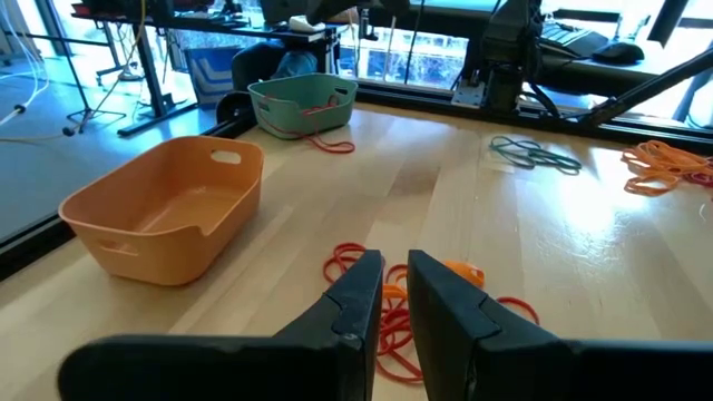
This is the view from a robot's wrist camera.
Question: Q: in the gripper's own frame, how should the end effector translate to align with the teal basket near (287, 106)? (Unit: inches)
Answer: Left by 4.2 inches, up by 0.5 inches

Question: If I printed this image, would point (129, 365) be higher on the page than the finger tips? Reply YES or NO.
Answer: NO

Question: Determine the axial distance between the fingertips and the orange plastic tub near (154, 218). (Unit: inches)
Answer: 8.3 inches

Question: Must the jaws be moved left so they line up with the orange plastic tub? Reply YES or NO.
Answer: YES

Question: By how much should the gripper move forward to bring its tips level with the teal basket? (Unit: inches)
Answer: 15.7 inches

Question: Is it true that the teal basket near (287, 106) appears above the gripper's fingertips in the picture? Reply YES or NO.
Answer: YES

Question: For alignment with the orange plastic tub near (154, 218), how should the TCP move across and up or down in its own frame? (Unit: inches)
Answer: Left by 7.9 inches, down by 2.8 inches

